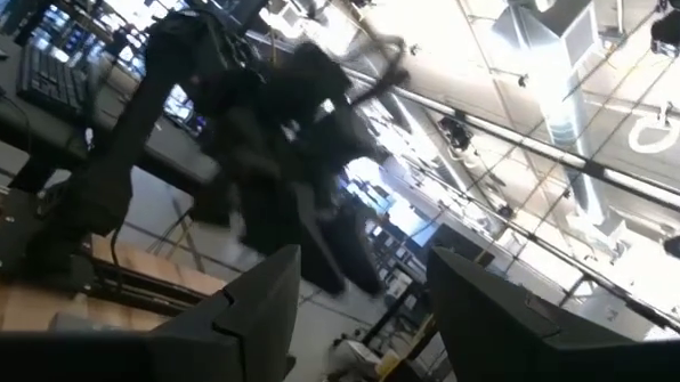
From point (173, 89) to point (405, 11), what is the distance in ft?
13.72

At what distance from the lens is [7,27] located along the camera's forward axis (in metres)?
3.07

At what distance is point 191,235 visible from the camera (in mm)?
3282

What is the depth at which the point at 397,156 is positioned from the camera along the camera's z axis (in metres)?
5.32

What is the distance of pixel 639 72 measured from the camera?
2.61m

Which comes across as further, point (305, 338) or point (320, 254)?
point (305, 338)

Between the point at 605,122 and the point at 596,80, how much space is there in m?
0.39

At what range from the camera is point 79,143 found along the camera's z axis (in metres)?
0.81

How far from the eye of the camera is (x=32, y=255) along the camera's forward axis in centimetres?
48.9

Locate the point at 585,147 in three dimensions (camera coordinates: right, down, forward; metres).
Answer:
(2.089, -0.367, 3.133)

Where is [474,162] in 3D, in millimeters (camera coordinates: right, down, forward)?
(1894, -401, 5231)

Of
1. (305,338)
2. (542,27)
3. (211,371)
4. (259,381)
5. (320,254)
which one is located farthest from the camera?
(305,338)

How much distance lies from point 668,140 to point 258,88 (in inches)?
137.03

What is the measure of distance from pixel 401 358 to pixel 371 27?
4.03 meters

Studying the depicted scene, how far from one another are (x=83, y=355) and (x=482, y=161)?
559.0 cm

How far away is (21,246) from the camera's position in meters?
0.49

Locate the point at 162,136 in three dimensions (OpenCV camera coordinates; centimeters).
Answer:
(-50.2, -15.5, 104.1)

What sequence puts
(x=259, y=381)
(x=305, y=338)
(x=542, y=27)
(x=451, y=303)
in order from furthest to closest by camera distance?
(x=305, y=338)
(x=542, y=27)
(x=451, y=303)
(x=259, y=381)

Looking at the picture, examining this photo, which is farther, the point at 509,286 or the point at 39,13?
the point at 39,13

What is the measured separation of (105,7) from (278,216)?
4.13 metres

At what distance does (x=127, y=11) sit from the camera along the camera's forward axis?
11.339ft

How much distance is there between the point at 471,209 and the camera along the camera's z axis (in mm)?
5142

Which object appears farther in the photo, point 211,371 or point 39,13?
point 39,13
